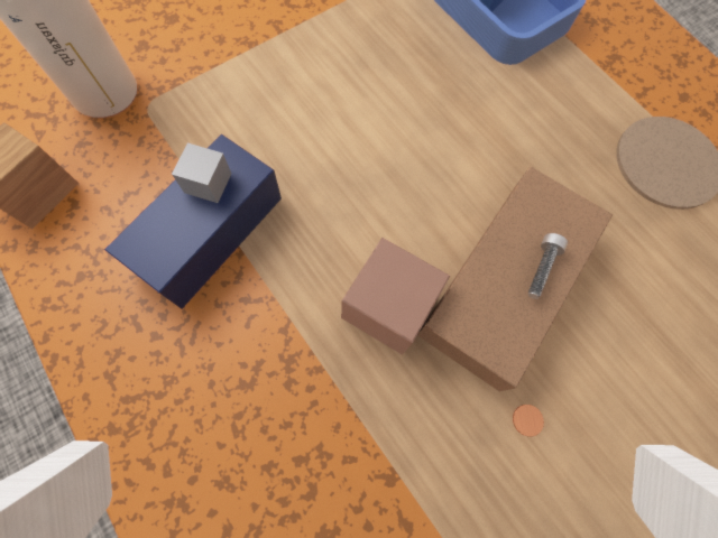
- How far from the box near (503, 276) is the can near (73, 53), in centimetres?
- The distance is about 32.4 centimeters.
- Depth to the surface at (533, 393), please. Answer in centimetres.
- The depth is 30.6 centimeters.
- Tell me the distance from the viewpoint to the bolt near (546, 262). Answer in centimetres.
- Depth: 29.1 centimeters.
